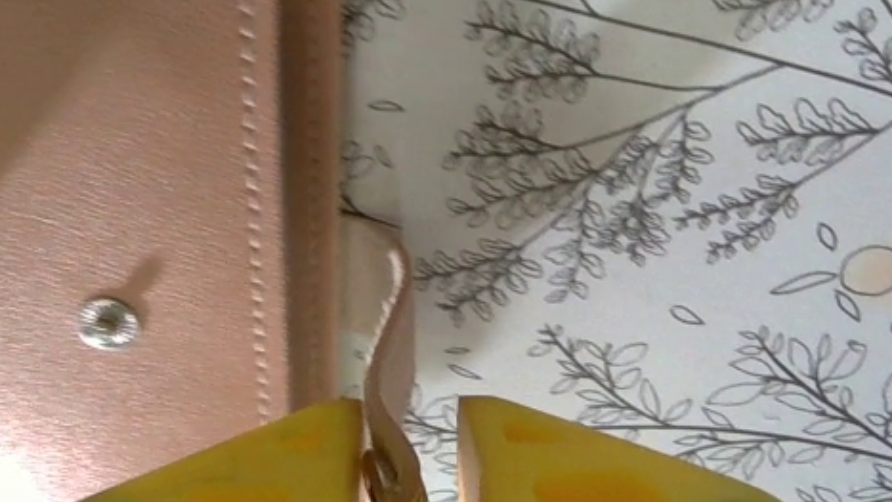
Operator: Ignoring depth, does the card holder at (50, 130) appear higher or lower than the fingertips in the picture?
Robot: higher
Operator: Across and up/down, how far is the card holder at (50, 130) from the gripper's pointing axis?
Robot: left by 4.8 cm, up by 3.2 cm
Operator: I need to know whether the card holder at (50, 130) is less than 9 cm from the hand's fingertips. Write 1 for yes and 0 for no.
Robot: 1
